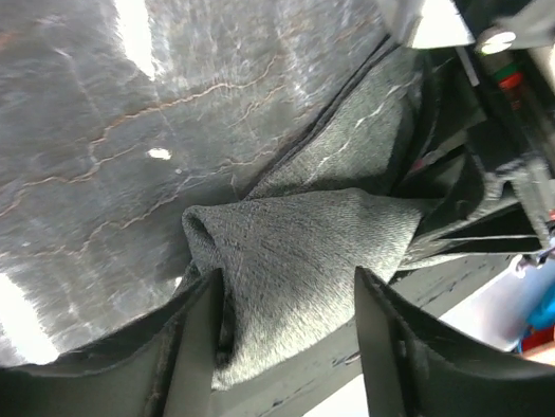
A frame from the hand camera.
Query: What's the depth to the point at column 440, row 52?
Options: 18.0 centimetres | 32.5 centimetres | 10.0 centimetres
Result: 18.0 centimetres
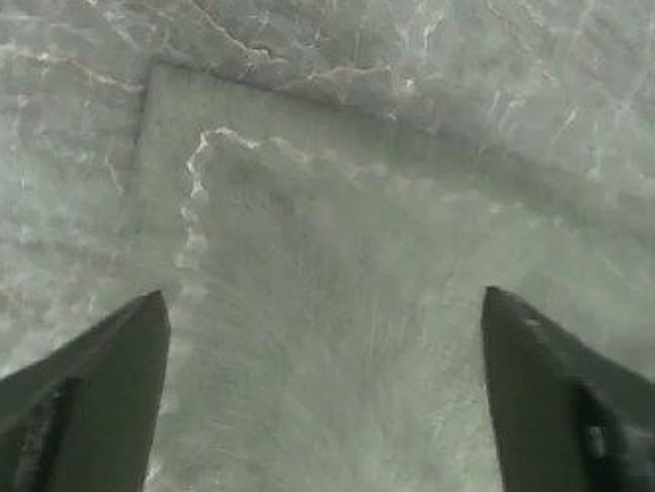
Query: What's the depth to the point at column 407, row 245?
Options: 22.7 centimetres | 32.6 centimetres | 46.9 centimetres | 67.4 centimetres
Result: 32.6 centimetres
